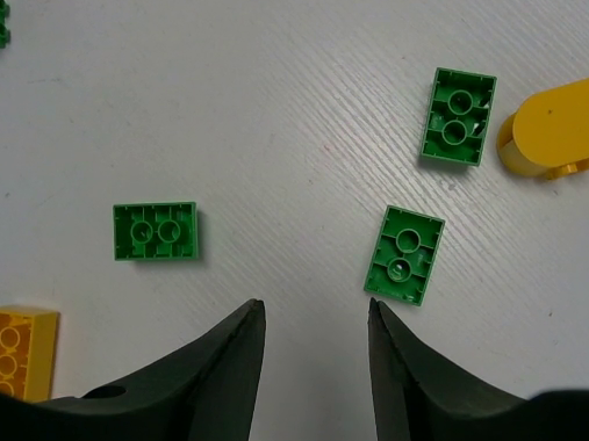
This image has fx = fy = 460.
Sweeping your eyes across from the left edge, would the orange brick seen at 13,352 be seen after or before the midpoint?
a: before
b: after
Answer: a: before
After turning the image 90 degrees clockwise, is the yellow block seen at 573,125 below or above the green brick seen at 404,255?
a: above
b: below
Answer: b: below
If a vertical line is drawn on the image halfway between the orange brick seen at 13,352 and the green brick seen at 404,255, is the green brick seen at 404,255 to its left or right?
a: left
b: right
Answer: b: right
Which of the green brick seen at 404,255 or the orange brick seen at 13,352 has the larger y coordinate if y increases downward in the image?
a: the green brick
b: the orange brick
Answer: b: the orange brick
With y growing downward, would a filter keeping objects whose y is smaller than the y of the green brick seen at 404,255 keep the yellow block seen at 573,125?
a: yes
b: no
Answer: a: yes
